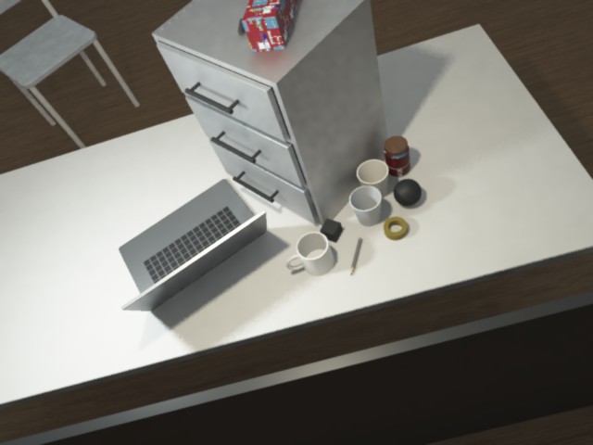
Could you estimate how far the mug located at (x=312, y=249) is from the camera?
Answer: 4 feet
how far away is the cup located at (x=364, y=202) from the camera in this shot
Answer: 4 feet
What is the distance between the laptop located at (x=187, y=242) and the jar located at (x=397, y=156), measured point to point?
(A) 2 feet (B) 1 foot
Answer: A
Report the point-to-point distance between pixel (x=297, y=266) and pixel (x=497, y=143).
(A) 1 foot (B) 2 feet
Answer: B
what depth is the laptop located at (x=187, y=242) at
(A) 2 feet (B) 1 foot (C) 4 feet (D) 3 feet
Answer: C
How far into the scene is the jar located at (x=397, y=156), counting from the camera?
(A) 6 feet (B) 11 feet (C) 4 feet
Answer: C
